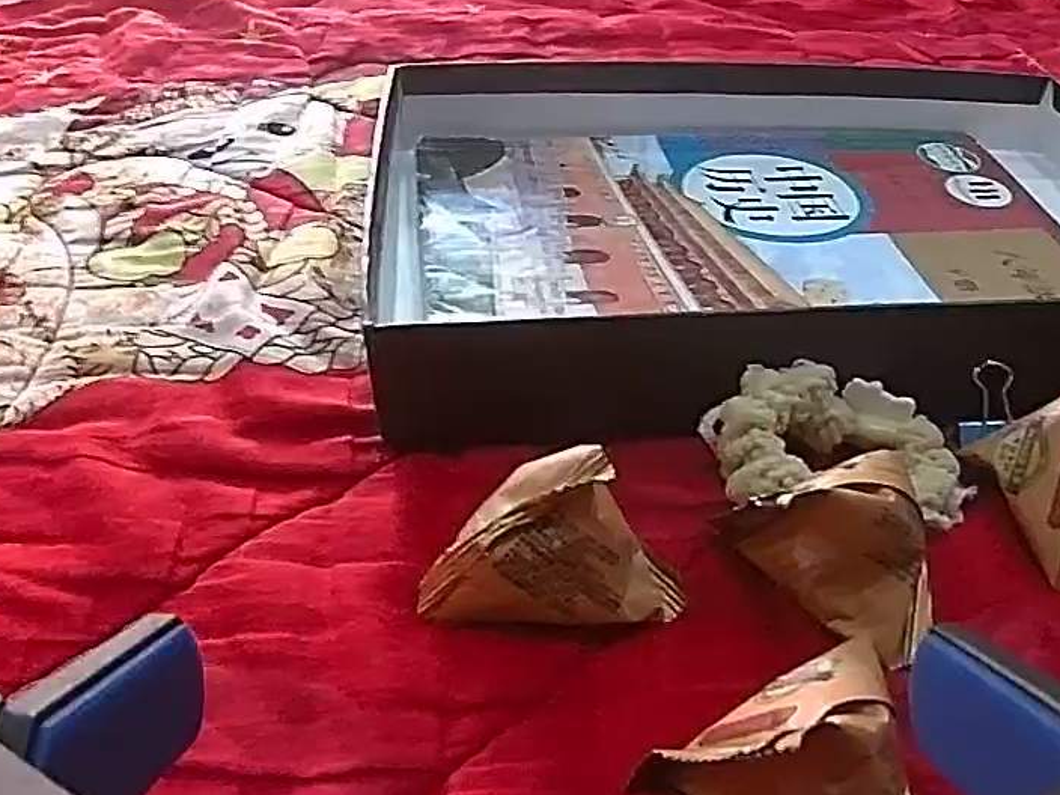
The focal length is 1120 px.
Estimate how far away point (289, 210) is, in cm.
45.0
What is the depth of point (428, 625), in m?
0.262
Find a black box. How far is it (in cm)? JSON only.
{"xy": [584, 377], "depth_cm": 31.2}
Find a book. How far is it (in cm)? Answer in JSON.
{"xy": [694, 220], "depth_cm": 43.2}
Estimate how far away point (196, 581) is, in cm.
27.1
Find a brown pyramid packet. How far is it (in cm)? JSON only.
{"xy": [544, 554], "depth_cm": 25.1}
